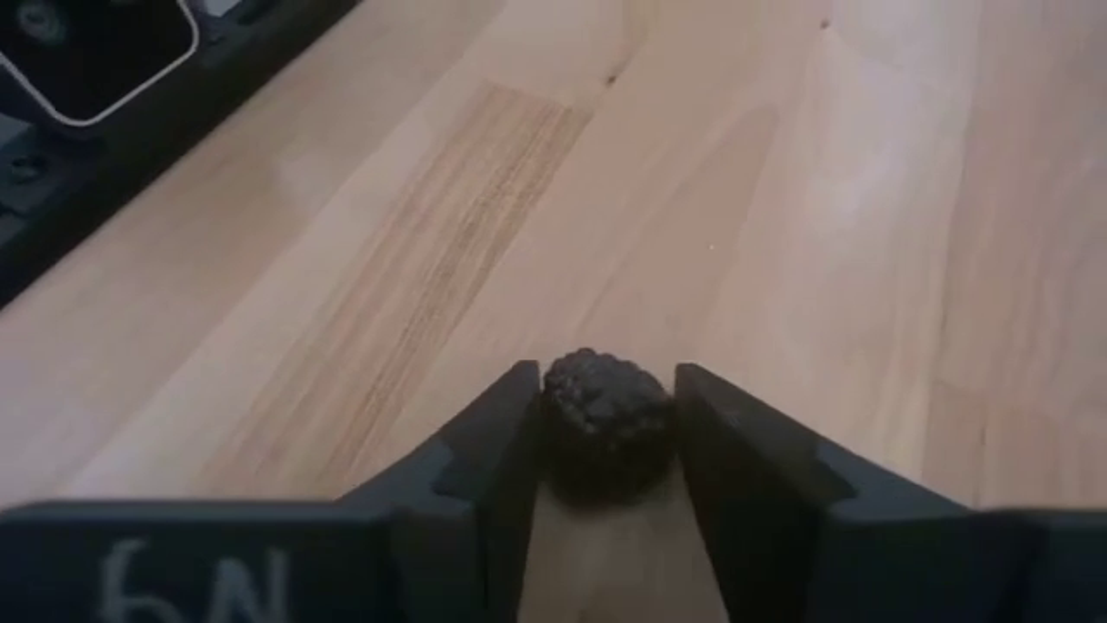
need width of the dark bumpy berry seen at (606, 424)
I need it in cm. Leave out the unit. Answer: 2.3
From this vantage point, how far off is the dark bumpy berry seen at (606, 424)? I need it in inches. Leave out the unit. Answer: 3.8
